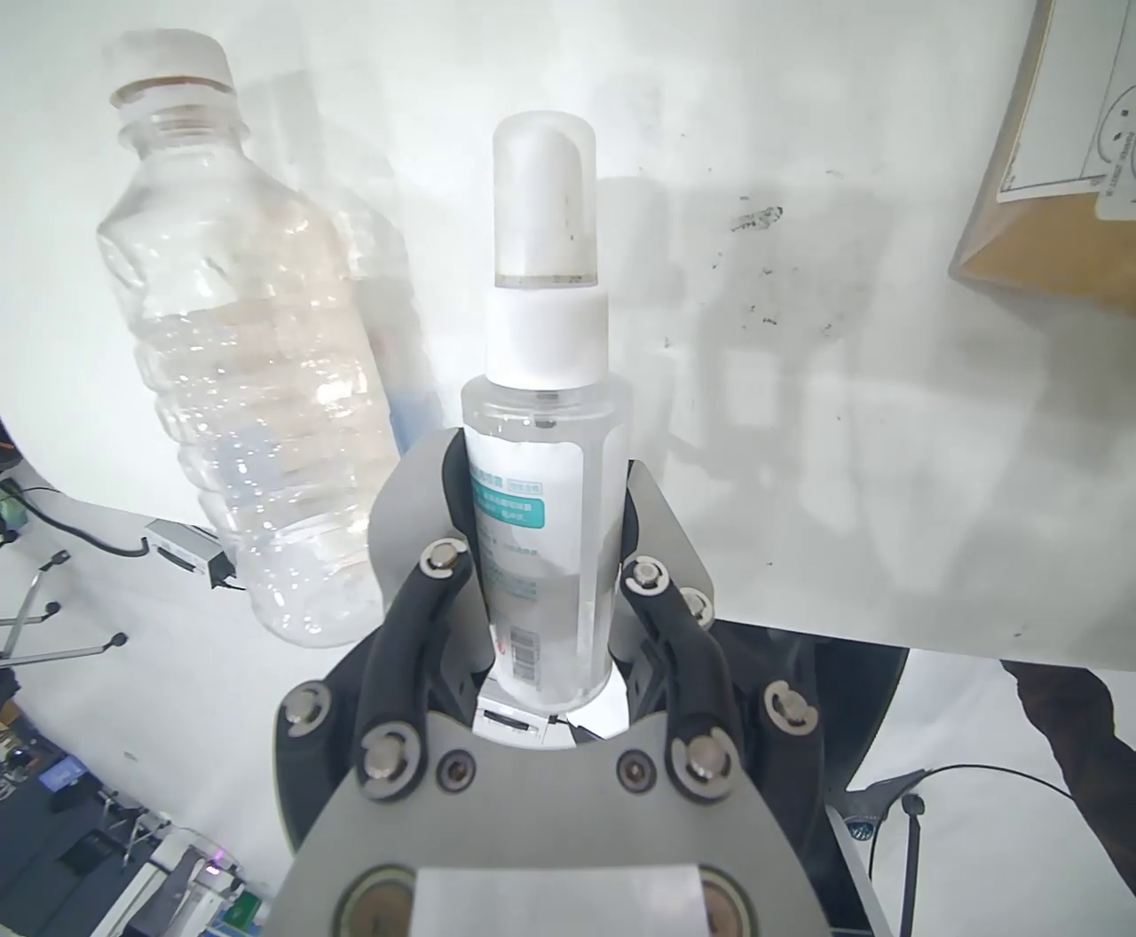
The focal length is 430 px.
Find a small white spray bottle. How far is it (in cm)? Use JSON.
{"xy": [546, 414], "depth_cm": 8.9}
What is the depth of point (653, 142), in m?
0.108
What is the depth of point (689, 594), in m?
0.091
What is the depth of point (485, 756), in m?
0.060
